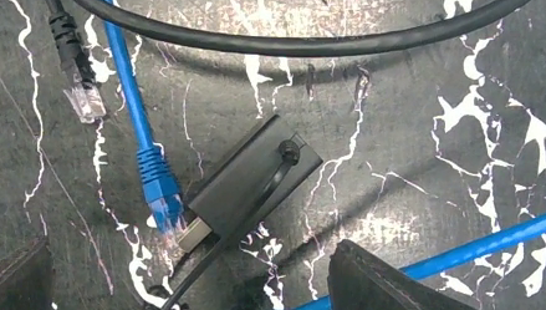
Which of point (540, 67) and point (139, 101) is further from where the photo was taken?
point (540, 67)

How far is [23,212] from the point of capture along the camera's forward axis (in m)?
0.228

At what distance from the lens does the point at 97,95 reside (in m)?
0.220

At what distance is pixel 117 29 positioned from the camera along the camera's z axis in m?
0.221

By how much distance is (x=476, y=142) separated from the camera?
245mm

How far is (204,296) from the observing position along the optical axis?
0.240 m

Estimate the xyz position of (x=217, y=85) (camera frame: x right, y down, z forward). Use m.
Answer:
(-0.025, -0.030, 0.232)

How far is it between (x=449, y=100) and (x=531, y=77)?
0.114ft

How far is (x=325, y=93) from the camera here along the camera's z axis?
236mm

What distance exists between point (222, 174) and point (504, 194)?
12.7 cm

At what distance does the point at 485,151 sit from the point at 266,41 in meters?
0.118

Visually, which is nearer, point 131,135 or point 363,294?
point 363,294

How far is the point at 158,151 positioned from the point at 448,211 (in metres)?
0.128

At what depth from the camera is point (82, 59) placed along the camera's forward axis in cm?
21.7

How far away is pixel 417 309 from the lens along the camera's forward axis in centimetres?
9.8

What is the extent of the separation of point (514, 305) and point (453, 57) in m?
0.113

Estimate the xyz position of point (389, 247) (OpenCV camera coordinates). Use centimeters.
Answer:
(5.0, 4.1, 24.5)

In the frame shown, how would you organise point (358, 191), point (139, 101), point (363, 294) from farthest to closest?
point (358, 191), point (139, 101), point (363, 294)

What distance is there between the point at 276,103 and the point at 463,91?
0.079 m

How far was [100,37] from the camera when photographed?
0.738 feet

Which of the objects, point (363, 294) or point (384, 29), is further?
point (384, 29)

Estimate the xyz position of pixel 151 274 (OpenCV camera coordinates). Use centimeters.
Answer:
(-5.5, 5.4, 23.7)

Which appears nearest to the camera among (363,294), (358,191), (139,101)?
(363,294)
